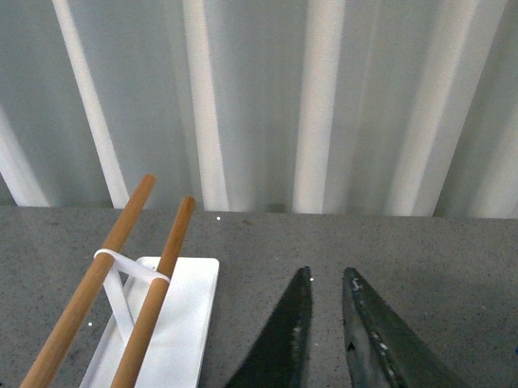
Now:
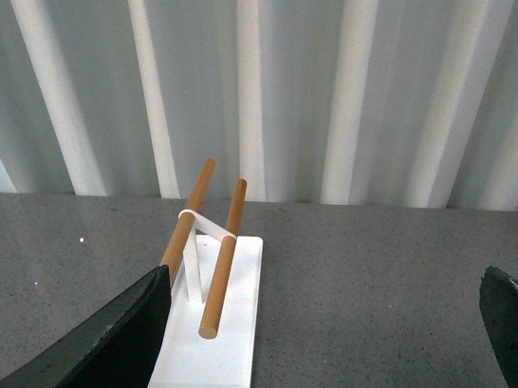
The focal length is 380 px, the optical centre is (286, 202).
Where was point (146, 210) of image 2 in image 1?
[92, 224]
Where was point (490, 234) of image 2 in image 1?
[480, 249]
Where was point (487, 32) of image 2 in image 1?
[480, 18]
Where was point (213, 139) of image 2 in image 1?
[168, 142]
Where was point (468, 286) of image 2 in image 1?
[452, 318]
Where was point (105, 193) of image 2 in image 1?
[48, 203]
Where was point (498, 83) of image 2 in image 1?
[493, 76]
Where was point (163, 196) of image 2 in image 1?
[115, 206]
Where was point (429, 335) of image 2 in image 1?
hidden
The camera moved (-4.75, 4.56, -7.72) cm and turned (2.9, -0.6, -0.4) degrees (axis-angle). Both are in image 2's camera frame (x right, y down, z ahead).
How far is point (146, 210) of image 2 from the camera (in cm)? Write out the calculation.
Match in image 1: (92, 224)
Lens distortion: small
With the camera's turn undone = (92, 224) rotated by (-2.9, 0.6, 0.4) degrees = (96, 242)
Shift in x = 96 - 146 = -50 px
Pixels from centre = 96 - 286 = -190 px
Depth = (focal length * move right - pixels from centre * move ahead) / shift = (380 * (-4.75) - (-190) * (-7.72)) / (-50) = (-1805 - 1466.8) / (-50) = -3271.8 / (-50) = 65.4 cm
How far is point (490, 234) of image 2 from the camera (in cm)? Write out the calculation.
Match in image 1: (480, 249)
Lens distortion: small
With the camera's turn undone = (480, 249) rotated by (-2.9, 0.6, 0.4) degrees = (486, 270)
Shift in y = 270 - 234 = 36 px
Pixels from centre = 270 - 202 = 68 px
Depth = (focal length * move down - pixels from centre * move ahead) / shift = (380 * 4.56 - 68 * (-7.72)) / 36 = (1732.8 - (-524.96)) / 36 = 2257.76 / 36 = 62.7 cm
